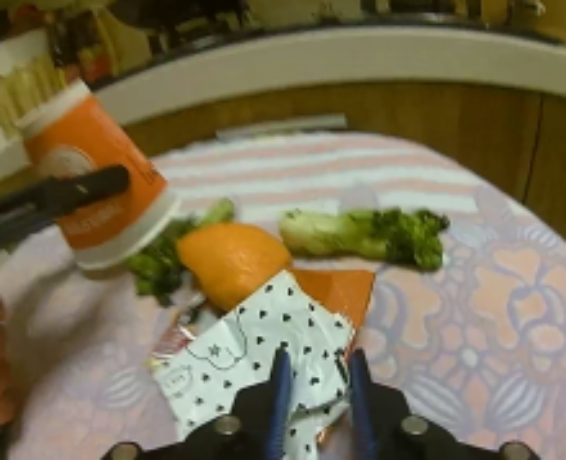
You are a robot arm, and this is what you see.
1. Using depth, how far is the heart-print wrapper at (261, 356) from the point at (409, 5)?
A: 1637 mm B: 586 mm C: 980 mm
B
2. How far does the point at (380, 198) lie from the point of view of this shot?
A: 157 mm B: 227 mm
B
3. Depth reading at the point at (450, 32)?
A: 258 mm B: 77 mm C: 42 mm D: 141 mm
A
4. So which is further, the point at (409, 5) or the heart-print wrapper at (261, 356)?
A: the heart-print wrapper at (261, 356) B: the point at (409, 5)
B
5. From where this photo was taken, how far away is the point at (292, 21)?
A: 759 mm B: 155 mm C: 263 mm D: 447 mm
A
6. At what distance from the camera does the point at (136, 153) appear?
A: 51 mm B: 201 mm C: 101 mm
B
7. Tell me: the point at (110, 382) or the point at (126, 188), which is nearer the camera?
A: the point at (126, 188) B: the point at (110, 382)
B
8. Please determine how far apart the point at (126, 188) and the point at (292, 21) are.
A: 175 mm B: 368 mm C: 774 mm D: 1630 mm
C
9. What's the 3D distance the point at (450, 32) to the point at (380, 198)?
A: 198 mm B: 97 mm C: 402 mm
A
